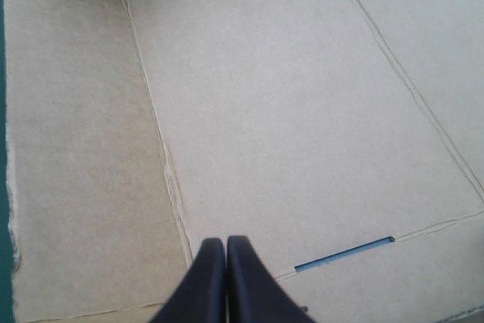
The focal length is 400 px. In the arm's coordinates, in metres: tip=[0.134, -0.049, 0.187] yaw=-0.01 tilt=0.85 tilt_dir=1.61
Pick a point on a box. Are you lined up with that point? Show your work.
Box: pixel (288, 108)
Where the gripper would land if lowered vertically: (236, 319)
Gap right in the picture ≈ 0.043 m
Gap up in the picture ≈ 0.139 m
Picture right, in the arm's axes = (cos(yaw), sin(yaw)) = (cos(-0.01), sin(-0.01)) = (1.000, -0.010)
Picture up, in the arm's axes = (-sin(yaw), cos(yaw)) = (0.010, 1.000)
Move = gap right × picture right + gap up × picture up = 0.043 × (1.000, -0.010) + 0.139 × (0.010, 1.000) = (0.044, 0.139) m
Goal = tip + move = (0.134, -0.049) + (0.044, 0.139) = (0.178, 0.090) m
Length of the move = √(0.044² + 0.139²) = 0.146 m
Lined up (within 0.02 m)? 0.146 ≥ 0.02, so no
